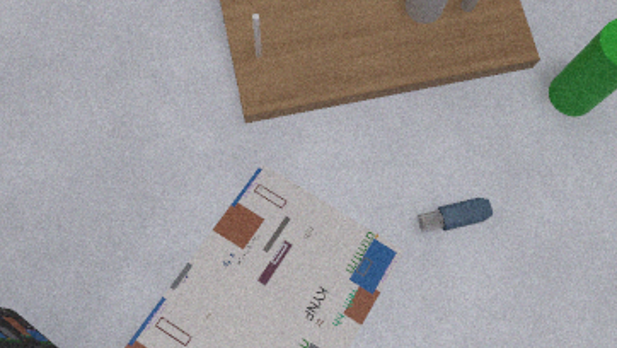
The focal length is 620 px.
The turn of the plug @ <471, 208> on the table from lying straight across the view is 14°.
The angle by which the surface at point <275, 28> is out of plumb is 90°.
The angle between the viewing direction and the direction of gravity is 17°.
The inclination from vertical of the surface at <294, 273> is 79°.
